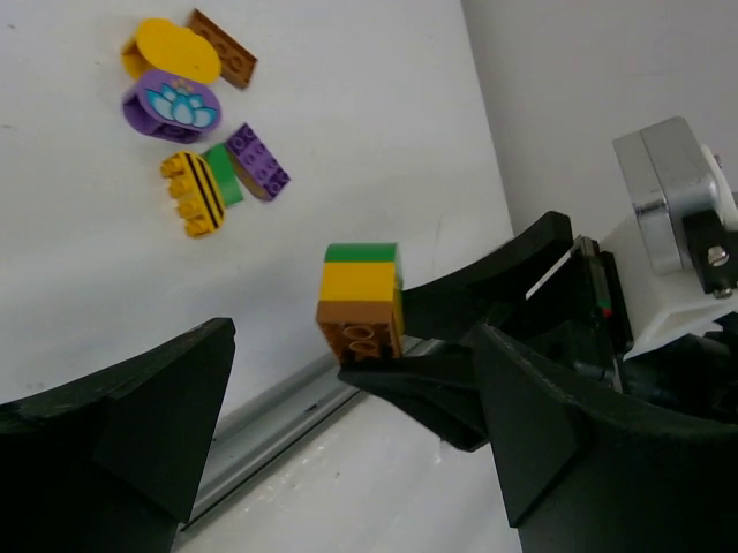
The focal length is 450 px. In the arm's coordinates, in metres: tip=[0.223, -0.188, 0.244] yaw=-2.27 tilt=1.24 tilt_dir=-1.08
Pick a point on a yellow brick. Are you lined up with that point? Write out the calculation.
Yellow brick: pixel (347, 281)
Spot straight below the gripper: (104, 346)
Error right in the image: about 0.028 m
Error up in the image: about 0.025 m
Image right, in the arm's axes = (cos(yaw), sin(yaw)) = (cos(-2.27), sin(-2.27)) = (-0.644, -0.765)
Image up, in the arm's axes = (-sin(yaw), cos(yaw)) = (0.765, -0.644)
Move = error right * image right + error up * image up = 0.028 * (-0.644, -0.765) + 0.025 * (0.765, -0.644) = (0.001, -0.038) m
New position = tip + move = (0.223, -0.188) + (0.001, -0.038) = (0.224, -0.226) m
Length of the move = sqrt(0.001^2 + (-0.038)^2) = 0.038 m
Lined up (within 0.02 m)? 0.038 >= 0.02, so no
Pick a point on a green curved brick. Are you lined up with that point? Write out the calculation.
Green curved brick: pixel (216, 156)
Spot straight below the gripper: (104, 346)
Error right in the image: about 0.051 m
Error up in the image: about 0.146 m
Image right, in the arm's axes = (cos(yaw), sin(yaw)) = (cos(-2.27), sin(-2.27)) = (-0.644, -0.765)
Image up, in the arm's axes = (-sin(yaw), cos(yaw)) = (0.765, -0.644)
Move = error right * image right + error up * image up = 0.051 * (-0.644, -0.765) + 0.146 * (0.765, -0.644) = (0.079, -0.133) m
New position = tip + move = (0.223, -0.188) + (0.079, -0.133) = (0.302, -0.321) m
Length of the move = sqrt(0.079^2 + (-0.133)^2) = 0.155 m
Lined up (within 0.02 m)? 0.155 >= 0.02, so no
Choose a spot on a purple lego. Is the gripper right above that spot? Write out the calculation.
Purple lego: pixel (167, 106)
Spot straight below the gripper: (104, 346)
Error right in the image: about 0.011 m
Error up in the image: about 0.169 m
Image right, in the arm's axes = (cos(yaw), sin(yaw)) = (cos(-2.27), sin(-2.27)) = (-0.644, -0.765)
Image up, in the arm's axes = (-sin(yaw), cos(yaw)) = (0.765, -0.644)
Move = error right * image right + error up * image up = 0.011 * (-0.644, -0.765) + 0.169 * (0.765, -0.644) = (0.122, -0.117) m
New position = tip + move = (0.223, -0.188) + (0.122, -0.117) = (0.345, -0.305) m
Length of the move = sqrt(0.122^2 + (-0.117)^2) = 0.169 m
Lined up (within 0.02 m)? 0.169 >= 0.02, so no
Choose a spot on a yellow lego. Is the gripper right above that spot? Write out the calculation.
Yellow lego: pixel (193, 184)
Spot straight below the gripper: (104, 346)
Error right in the image: about 0.036 m
Error up in the image: about 0.118 m
Image right, in the arm's axes = (cos(yaw), sin(yaw)) = (cos(-2.27), sin(-2.27)) = (-0.644, -0.765)
Image up, in the arm's axes = (-sin(yaw), cos(yaw)) = (0.765, -0.644)
Move = error right * image right + error up * image up = 0.036 * (-0.644, -0.765) + 0.118 * (0.765, -0.644) = (0.067, -0.104) m
New position = tip + move = (0.223, -0.188) + (0.067, -0.104) = (0.290, -0.292) m
Length of the move = sqrt(0.067^2 + (-0.104)^2) = 0.124 m
Lined up (within 0.02 m)? 0.124 >= 0.02, so no
